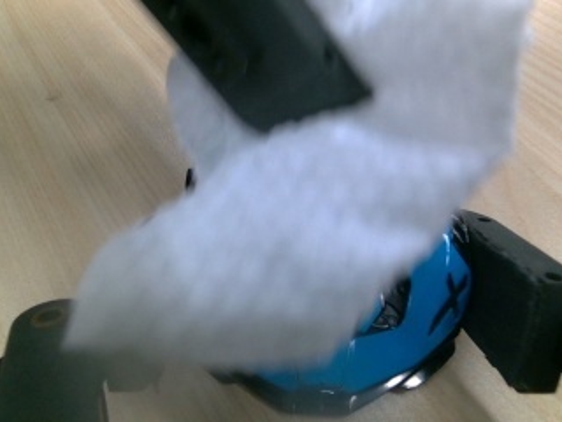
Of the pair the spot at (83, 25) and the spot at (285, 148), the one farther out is the spot at (83, 25).
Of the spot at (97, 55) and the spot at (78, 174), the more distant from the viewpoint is the spot at (97, 55).
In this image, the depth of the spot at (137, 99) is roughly 0.142 metres.
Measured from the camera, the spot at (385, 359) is 0.078 metres away.
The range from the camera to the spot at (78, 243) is 0.112 metres.
